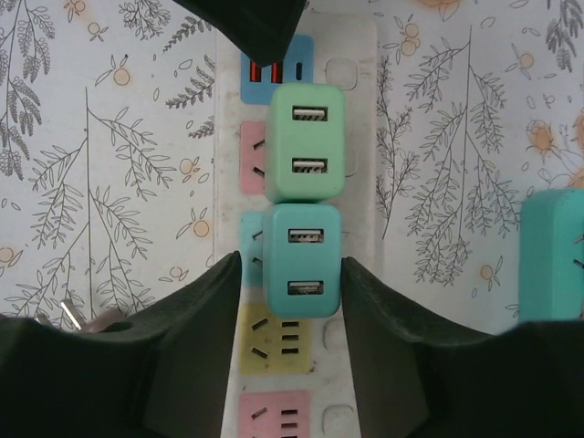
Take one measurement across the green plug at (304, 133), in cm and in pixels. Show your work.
Actual size: about 4.1 cm
Opposite edges: (304, 83), (304, 202)
Size in the image = 202 - 83 = 119 px
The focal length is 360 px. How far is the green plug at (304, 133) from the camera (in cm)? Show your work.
Distance = focal length * actual size / size in the image = 360 * 4.1 / 119 = 12.4 cm
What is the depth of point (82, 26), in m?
0.183
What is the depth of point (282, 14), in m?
0.123
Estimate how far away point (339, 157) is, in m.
0.124
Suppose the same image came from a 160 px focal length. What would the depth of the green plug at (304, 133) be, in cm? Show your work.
Distance = focal length * actual size / size in the image = 160 * 4.1 / 119 = 5.5 cm
